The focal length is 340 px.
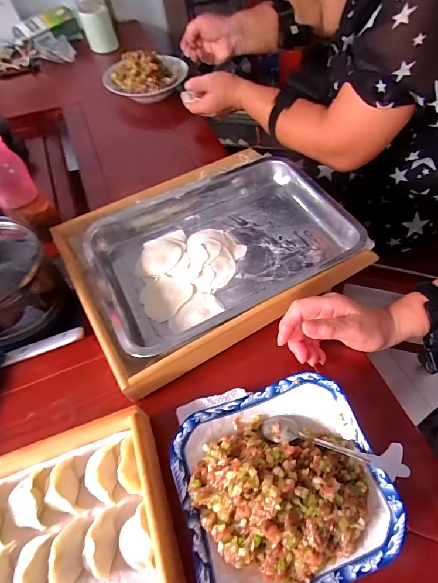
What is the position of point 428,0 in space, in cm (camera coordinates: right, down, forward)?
(24.8, -33.1, 39.6)

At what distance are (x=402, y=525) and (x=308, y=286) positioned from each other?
273mm

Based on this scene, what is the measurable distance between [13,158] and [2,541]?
1.601ft

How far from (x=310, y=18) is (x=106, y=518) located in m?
0.922

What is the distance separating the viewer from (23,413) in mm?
430

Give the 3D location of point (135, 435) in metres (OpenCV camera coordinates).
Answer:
(-0.078, 0.148, 0.346)

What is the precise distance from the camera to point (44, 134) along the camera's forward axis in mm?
867

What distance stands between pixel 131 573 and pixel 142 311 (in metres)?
0.289

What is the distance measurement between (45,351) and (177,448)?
0.246 m

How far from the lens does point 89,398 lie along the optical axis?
426 millimetres

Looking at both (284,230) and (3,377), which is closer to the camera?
(3,377)

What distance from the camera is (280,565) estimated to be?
0.828 feet

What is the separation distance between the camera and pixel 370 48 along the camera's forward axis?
1.523ft

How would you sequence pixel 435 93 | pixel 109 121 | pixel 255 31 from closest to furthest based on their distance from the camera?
1. pixel 435 93
2. pixel 255 31
3. pixel 109 121

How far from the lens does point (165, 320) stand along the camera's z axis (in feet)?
1.532

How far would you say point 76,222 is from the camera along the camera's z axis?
56.4cm

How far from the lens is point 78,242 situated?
1.884 ft

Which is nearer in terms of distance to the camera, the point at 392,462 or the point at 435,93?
the point at 392,462

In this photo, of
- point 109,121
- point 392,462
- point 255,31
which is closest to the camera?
point 392,462

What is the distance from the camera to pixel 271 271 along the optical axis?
48.7cm

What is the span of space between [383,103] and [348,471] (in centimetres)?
48.2

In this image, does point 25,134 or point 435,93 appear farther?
point 25,134

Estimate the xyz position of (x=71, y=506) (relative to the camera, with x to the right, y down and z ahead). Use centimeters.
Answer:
(-13.5, 20.9, 33.5)
